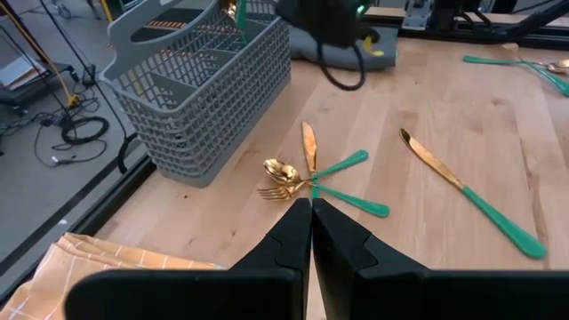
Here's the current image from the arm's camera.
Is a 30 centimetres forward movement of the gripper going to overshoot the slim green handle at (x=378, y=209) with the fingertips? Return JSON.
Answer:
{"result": true}
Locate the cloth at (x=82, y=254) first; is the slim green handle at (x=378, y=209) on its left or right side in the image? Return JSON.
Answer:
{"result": "right"}
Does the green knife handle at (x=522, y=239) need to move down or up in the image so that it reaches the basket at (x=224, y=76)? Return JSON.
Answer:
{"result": "up"}
